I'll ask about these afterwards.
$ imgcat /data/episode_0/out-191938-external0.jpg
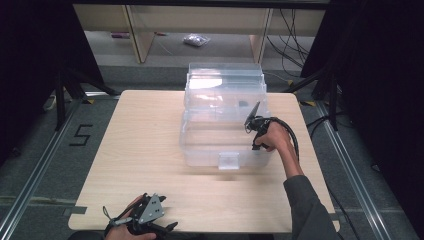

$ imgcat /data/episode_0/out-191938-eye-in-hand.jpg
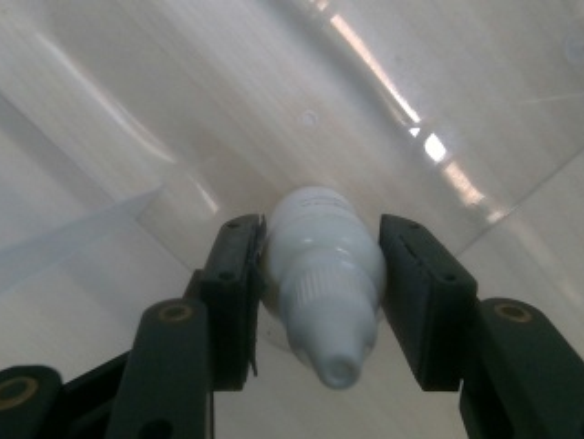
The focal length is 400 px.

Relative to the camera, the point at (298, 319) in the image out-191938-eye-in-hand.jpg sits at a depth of 0.071 meters.
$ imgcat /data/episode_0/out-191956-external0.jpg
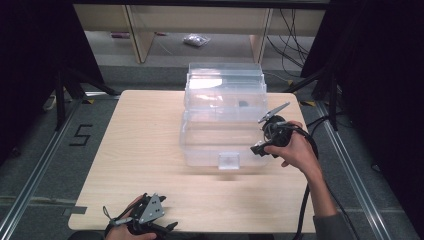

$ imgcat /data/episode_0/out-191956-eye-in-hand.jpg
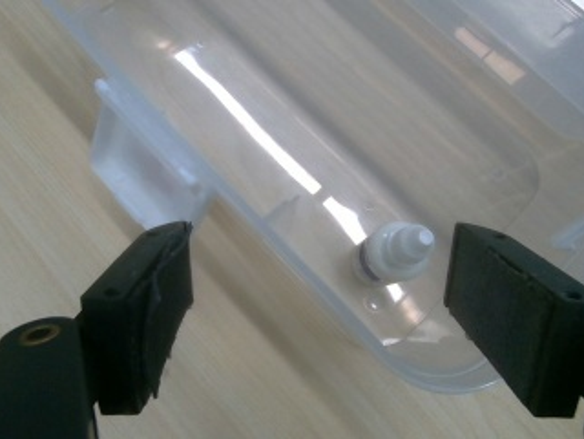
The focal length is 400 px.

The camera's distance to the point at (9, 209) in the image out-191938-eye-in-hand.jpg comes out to 0.141 meters.
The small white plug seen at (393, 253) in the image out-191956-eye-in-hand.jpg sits 0.187 meters from the camera.
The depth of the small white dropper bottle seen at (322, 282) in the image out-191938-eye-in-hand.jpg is 0.073 meters.
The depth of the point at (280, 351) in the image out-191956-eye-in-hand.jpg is 0.235 meters.
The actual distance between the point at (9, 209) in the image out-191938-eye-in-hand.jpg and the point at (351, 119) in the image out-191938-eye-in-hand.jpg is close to 0.127 meters.
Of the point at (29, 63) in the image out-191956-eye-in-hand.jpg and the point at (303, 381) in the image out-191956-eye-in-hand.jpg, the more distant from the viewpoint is the point at (29, 63) in the image out-191956-eye-in-hand.jpg.
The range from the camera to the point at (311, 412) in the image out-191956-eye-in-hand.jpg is 0.229 meters.
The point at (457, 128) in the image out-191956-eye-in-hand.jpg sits 0.272 meters from the camera.
